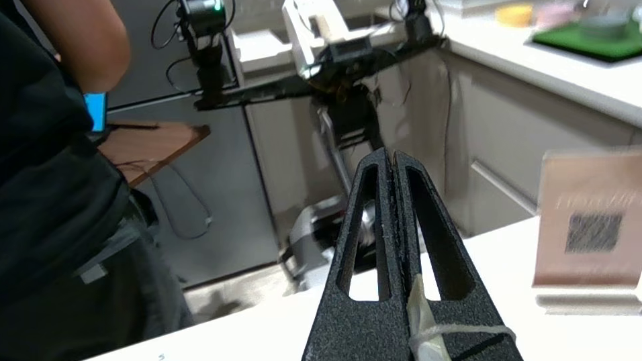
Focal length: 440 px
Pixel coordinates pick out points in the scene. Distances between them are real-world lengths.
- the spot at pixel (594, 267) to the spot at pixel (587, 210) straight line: 7 cm
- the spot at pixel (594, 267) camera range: 39 cm
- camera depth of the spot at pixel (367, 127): 128 cm
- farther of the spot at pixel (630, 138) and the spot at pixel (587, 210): the spot at pixel (630, 138)
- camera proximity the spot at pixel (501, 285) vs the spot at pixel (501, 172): the spot at pixel (501, 285)
